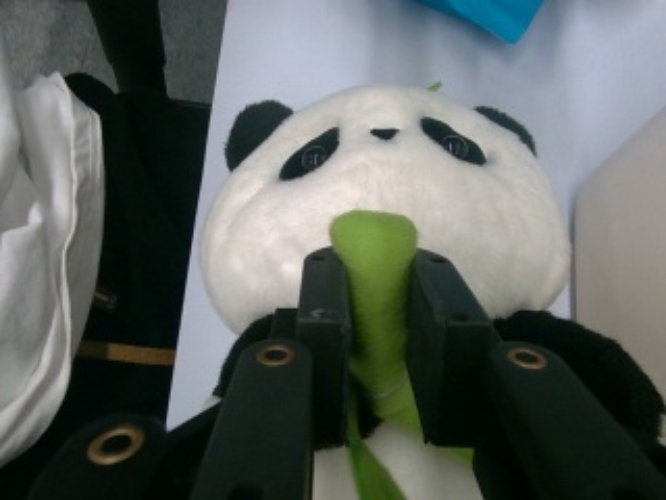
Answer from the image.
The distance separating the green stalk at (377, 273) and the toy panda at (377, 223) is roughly 1.6 cm.
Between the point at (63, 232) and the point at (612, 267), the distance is 31.0 cm.
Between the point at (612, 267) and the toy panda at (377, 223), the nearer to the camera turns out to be the toy panda at (377, 223).
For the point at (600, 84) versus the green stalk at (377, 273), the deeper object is the point at (600, 84).
